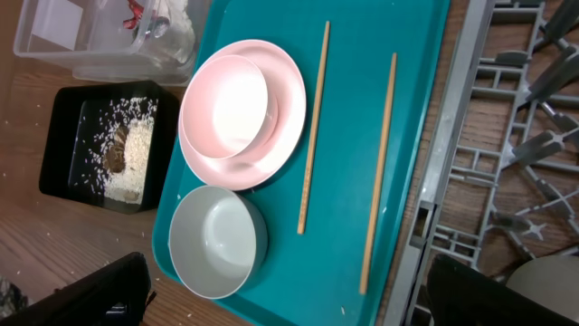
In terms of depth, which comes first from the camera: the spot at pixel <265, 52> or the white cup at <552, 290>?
The white cup at <552, 290>
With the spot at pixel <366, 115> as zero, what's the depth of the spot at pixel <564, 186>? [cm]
Approximately -7.8 cm
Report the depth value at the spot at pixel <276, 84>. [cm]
Approximately 34.4 cm
